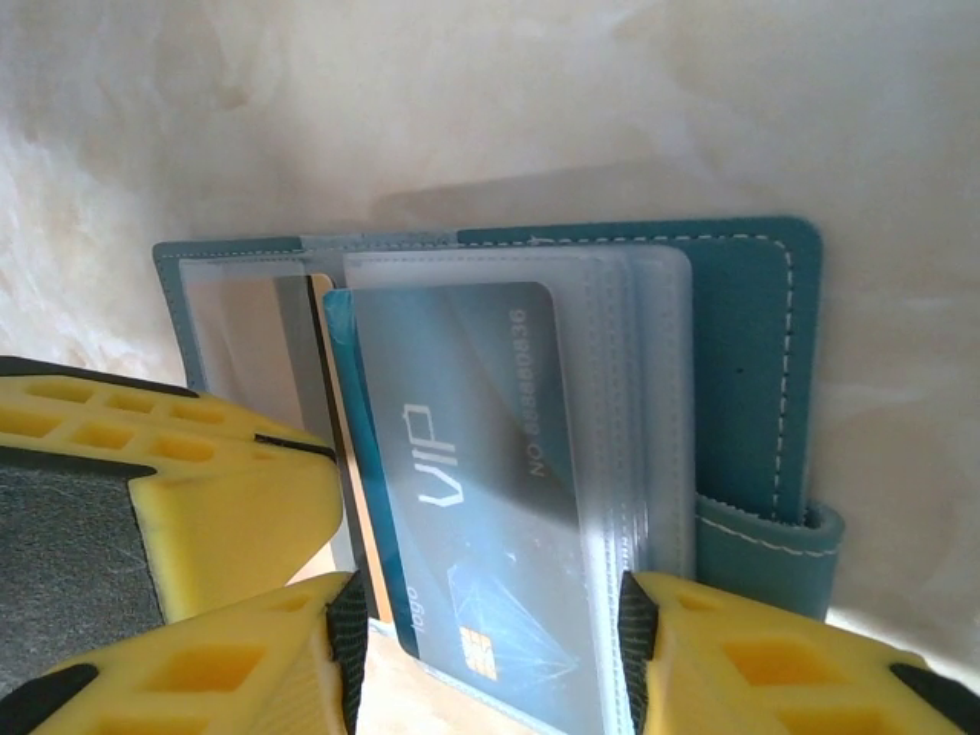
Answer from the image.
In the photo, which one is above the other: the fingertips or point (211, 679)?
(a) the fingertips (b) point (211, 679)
(a)
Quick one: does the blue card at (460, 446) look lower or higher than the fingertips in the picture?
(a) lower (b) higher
(b)
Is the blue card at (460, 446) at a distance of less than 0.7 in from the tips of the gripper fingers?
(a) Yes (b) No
(b)
